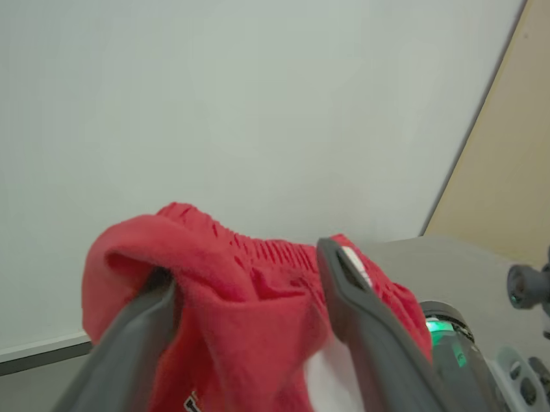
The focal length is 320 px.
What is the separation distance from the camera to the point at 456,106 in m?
1.397

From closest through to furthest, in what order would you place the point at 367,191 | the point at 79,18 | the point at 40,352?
the point at 79,18, the point at 40,352, the point at 367,191

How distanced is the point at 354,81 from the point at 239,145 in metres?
0.417

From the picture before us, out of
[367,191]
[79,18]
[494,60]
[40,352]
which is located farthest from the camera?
[494,60]

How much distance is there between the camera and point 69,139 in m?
0.529

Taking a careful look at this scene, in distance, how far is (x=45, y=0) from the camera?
1.460ft

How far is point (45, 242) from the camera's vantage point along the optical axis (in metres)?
0.554

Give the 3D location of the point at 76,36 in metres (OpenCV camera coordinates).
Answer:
(-0.318, -0.276, 0.487)

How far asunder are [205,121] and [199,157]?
0.081 metres

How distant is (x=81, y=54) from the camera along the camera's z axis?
0.500 m

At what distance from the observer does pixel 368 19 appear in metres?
0.892

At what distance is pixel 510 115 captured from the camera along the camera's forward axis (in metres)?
1.335

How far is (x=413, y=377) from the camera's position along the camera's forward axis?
0.062 meters

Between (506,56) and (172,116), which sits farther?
(506,56)

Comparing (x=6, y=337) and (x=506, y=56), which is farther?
(x=506, y=56)

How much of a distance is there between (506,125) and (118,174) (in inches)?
57.65

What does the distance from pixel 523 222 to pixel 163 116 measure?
55.57 inches

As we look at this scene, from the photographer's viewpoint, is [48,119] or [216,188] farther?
[216,188]

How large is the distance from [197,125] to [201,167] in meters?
0.096

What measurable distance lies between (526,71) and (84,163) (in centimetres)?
157.0

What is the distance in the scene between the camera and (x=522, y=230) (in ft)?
4.312

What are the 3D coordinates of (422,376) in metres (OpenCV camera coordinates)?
(0.029, 0.034, 0.062)

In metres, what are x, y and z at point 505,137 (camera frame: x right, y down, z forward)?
(0.928, -0.274, 1.347)
